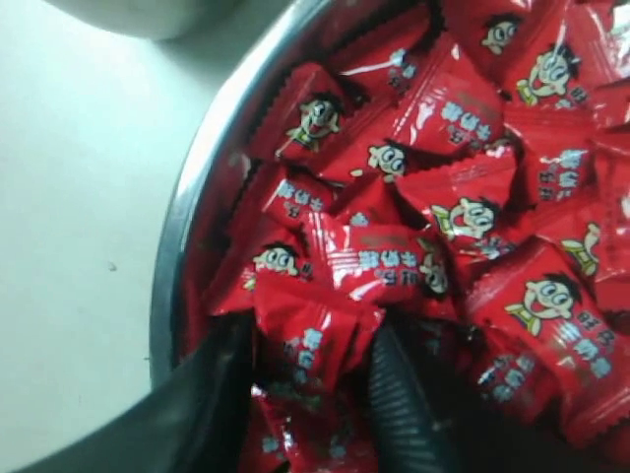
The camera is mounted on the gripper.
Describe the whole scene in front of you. A shiny metal bowl or tray filled with candies in red wrappers, printed with a cartoon boy's face and white characters, takes up most of the view. My dark, blurry gripper fingers reach in from the bottom, with red candy visible between them. To the left is a plain pale surface, and part of a rounded, light-coloured object shows at the top left.
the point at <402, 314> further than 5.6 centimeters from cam yes
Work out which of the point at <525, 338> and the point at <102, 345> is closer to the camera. the point at <525, 338>
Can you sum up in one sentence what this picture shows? A round metal container full of red-wrapped candies sits on a pale surface, with the dark tips of my gripper at the bottom of the view.
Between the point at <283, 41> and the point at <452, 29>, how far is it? roughly 4.6 centimeters
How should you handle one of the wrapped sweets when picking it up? Grip it gently around the middle so the wrapper doesn't tear and the sweet doesn't slip out.
